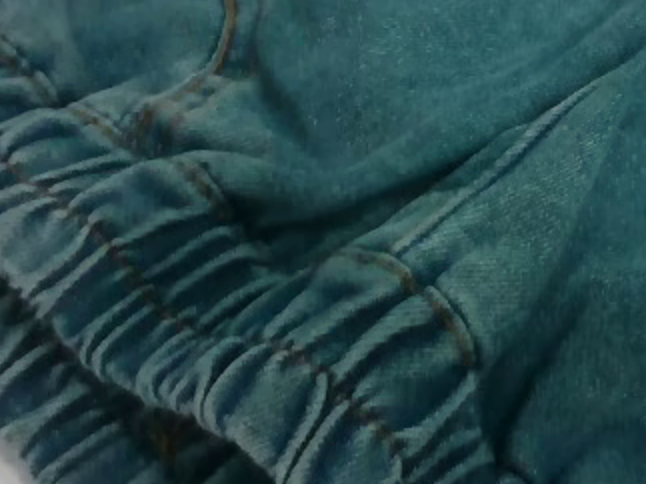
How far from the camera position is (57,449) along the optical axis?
0.224 metres

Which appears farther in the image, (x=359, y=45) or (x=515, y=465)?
(x=359, y=45)

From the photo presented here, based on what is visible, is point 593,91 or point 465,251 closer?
point 465,251

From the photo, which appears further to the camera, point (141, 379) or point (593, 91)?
point (593, 91)

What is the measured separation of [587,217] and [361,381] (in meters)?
0.075

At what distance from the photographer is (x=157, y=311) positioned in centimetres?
22.7

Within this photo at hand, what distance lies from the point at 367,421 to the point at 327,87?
0.307ft

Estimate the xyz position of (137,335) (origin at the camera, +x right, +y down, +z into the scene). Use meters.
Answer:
(-0.033, 0.017, 0.225)

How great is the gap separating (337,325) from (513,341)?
1.60 inches

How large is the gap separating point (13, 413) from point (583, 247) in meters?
0.120

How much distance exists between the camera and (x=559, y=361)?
0.249m

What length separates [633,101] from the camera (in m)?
0.282

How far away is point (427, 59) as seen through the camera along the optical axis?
0.289m

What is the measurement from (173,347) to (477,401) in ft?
0.191

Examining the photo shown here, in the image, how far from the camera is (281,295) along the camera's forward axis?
0.770 ft

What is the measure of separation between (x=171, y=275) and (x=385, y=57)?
8.7cm

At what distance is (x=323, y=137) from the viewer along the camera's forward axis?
26.7 cm

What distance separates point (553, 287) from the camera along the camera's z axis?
0.253 metres

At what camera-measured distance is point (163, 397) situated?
8.63 inches

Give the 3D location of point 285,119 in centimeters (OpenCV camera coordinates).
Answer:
(-0.8, -2.7, 27.0)

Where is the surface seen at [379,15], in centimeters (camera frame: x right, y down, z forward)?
(1.4, -5.6, 29.8)
